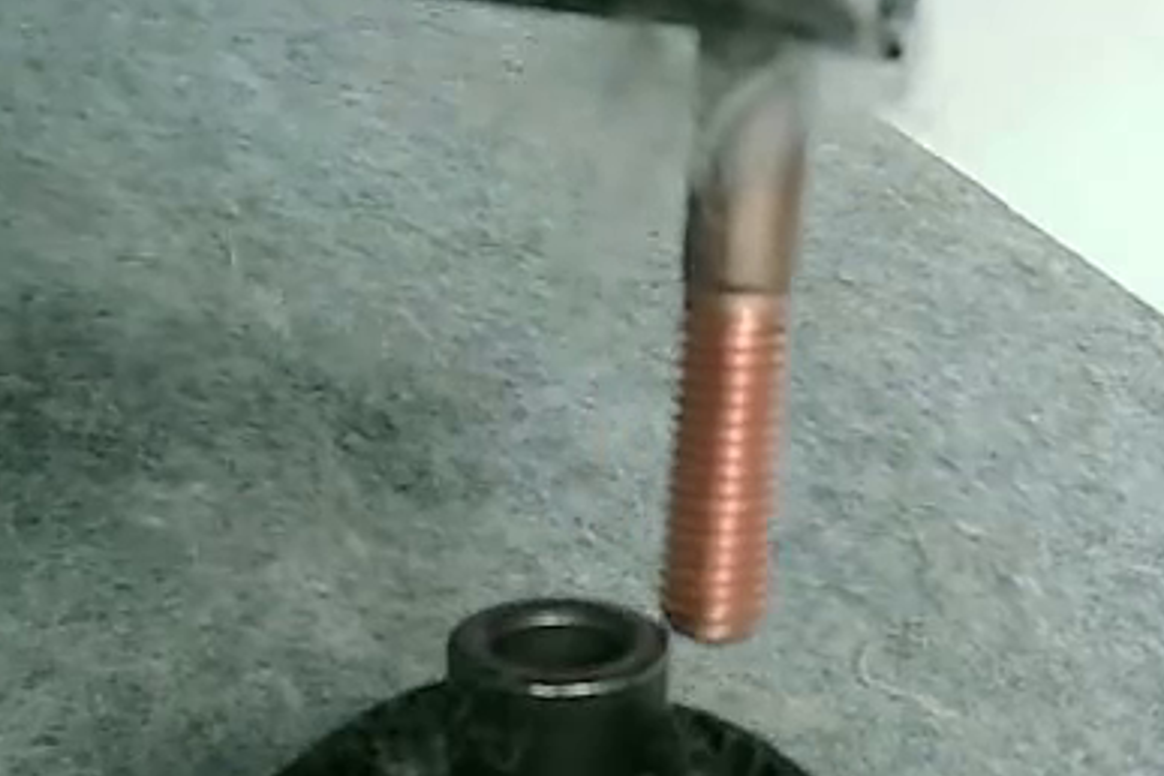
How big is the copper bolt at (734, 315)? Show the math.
Actual span ≈ 4.7 cm
Edge pixels: (705, 638), (759, 51)
Apparent span = √((759 − 705)² + (638 − 51)²) = 589 px
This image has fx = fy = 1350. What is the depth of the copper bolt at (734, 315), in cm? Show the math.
Depth = focal length × actual span ÷ apparent span = 1350 × 4.7 ÷ 589 = 10.8 cm
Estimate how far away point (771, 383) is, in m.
0.110
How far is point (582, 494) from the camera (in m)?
0.278
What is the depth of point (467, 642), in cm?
11.6
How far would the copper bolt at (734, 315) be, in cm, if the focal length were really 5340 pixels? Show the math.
Depth = focal length × actual span ÷ apparent span = 5340 × 4.7 ÷ 589 = 42.6 cm
